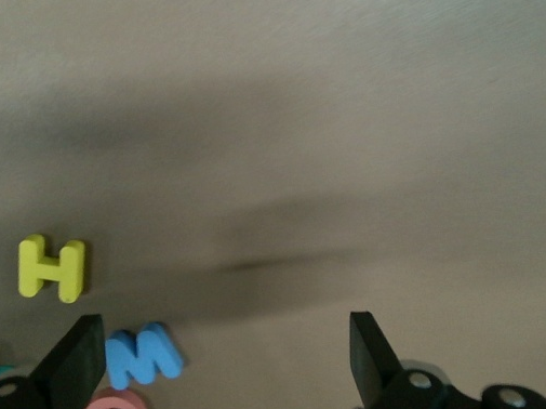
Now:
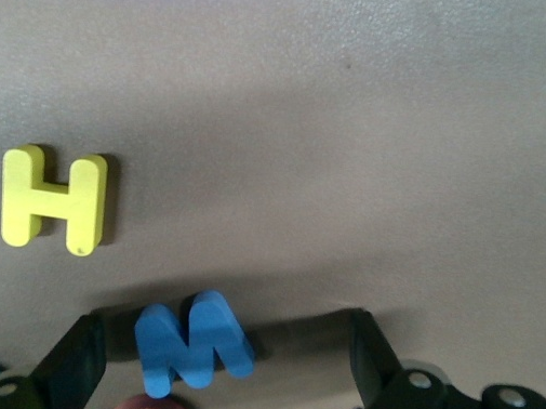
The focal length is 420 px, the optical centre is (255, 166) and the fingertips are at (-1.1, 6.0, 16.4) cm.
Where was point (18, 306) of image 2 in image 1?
[29, 331]
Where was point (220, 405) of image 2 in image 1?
[161, 395]
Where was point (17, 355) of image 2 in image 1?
[29, 361]
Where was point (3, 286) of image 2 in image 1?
[20, 319]
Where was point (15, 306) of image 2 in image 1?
[27, 331]
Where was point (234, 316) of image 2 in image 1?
[168, 338]
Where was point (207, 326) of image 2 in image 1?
[148, 346]
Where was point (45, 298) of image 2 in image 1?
[47, 326]
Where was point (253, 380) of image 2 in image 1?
[182, 379]
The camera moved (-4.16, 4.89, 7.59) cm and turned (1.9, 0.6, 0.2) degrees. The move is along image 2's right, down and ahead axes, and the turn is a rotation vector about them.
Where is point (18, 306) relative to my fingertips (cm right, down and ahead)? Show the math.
Match in image 1: (29, 331)
Lens distortion: small
Corrected for the turn = (29, 331) rotated by (-1.9, -0.6, -0.2) degrees = (21, 349)
Parallax in y = 349 − 306 = 43 px
Pixels from centre = 349 − 166 = 183 px
Depth = (focal length × move down − pixels from centre × move ahead) ÷ parallax = (420 × 4.89 − 183 × 7.59) ÷ 43 = (2053.8 − 1388.97) ÷ 43 = 664.83 ÷ 43 = 15.5 cm
Right of the camera = (x − centre x) × depth ÷ focal length = (18 − 255) × 15.5 ÷ 420 = -8.7 cm
Down from the camera = (y − centre y) × depth ÷ focal length = (306 − 166) × 15.5 ÷ 420 = 5.2 cm
From the fingertips = (right, down, depth) − fingertips = (-8.7, 5.2, 15.5) − (-1.1, 6.0, 16.4) = (-7.6, -0.8, -0.9) cm
Between the fingers? no
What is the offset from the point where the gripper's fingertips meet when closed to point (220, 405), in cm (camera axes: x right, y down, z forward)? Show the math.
Match in image 1: (161, 395)
Lens distortion: small
Corrected for the turn = (161, 395) rotated by (-1.9, -0.6, -0.2) degrees = (155, 414)
Parallax in x = 155 − 220 = -65 px
Pixels from centre = 155 − 255 = -100 px
Depth = (focal length × move right − pixels from centre × move ahead) ÷ parallax = (420 × (-4.16) − (-100) × 7.59) ÷ (-65) = (-1747.2 − (-759)) ÷ (-65) = -988.2 ÷ (-65) = 15.2 cm
Right of the camera = (x − centre x) × depth ÷ focal length = (220 − 255) × 15.2 ÷ 420 = -1.3 cm
Down from the camera = (y − centre y) × depth ÷ focal length = (405 − 166) × 15.2 ÷ 420 = 8.6 cm
From the fingertips = (right, down, depth) − fingertips = (-1.3, 8.6, 15.2) − (-1.1, 6.0, 16.4) = (-0.2, 2.6, -1.2) cm
Between the fingers? no
